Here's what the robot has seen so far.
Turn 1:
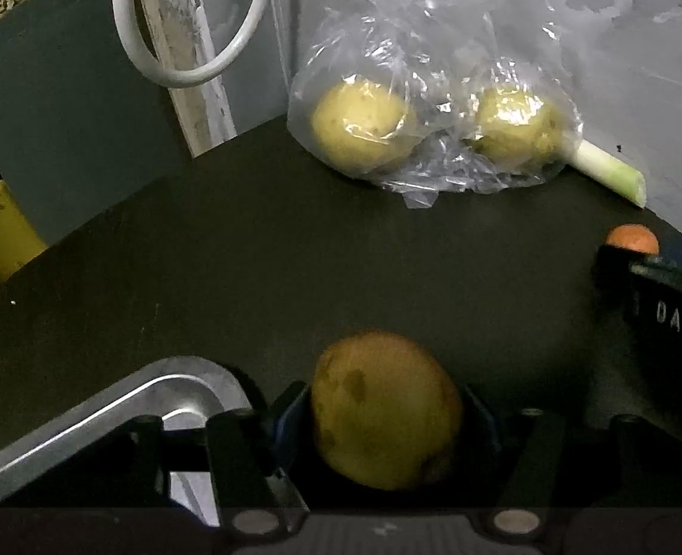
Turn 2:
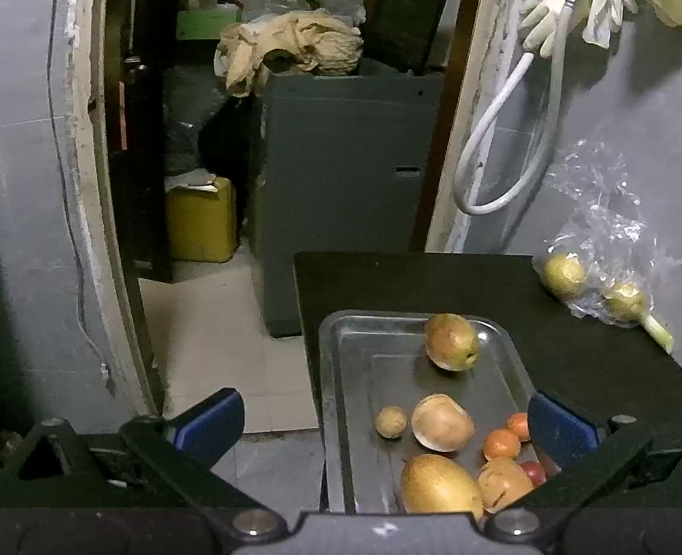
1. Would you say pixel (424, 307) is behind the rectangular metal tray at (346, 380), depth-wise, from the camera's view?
Yes
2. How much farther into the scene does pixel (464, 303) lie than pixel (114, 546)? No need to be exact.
by 495 millimeters
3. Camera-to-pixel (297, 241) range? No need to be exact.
1360 millimeters or so.
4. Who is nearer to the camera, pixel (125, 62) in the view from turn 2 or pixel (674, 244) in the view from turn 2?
That would be pixel (674, 244) in the view from turn 2.
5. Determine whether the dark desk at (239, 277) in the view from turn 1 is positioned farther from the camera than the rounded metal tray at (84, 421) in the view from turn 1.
Yes
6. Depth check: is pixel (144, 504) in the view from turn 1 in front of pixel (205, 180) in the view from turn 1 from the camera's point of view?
Yes
